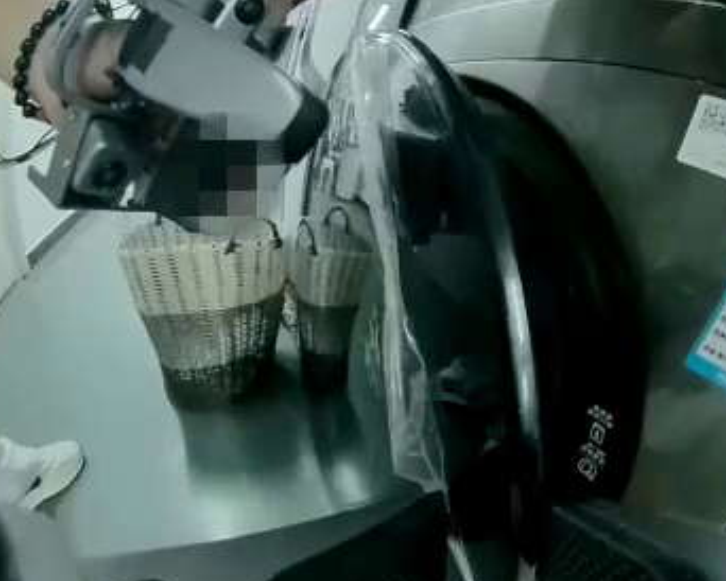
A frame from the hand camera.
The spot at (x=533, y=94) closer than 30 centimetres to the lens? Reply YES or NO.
YES
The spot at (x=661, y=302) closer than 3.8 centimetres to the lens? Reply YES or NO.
NO
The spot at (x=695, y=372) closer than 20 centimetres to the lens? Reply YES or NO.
YES
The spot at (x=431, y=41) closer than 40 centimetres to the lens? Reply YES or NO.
YES
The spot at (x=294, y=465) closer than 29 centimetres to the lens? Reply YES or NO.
NO
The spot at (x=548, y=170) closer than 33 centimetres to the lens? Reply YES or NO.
YES
